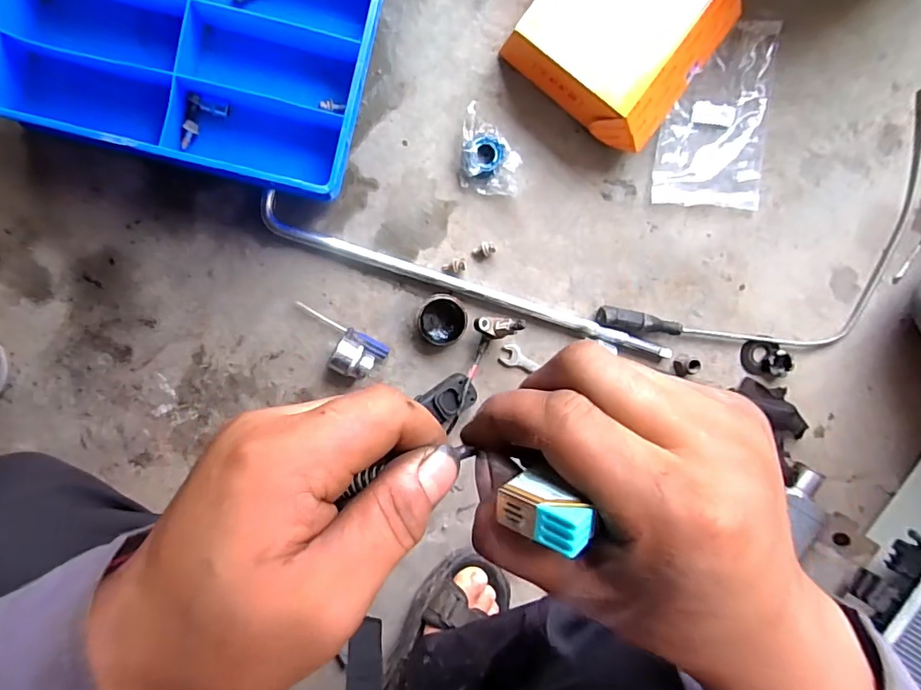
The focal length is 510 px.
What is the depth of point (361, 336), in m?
0.569
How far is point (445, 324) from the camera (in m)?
0.575
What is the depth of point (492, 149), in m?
0.543
